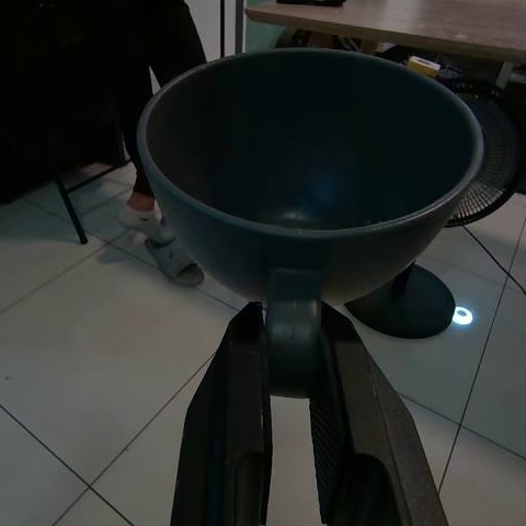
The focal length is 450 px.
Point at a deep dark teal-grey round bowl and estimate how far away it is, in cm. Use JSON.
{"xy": [309, 163], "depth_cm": 16.3}
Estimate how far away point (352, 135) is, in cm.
15.1
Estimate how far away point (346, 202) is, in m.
0.16
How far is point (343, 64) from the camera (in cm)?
13.6
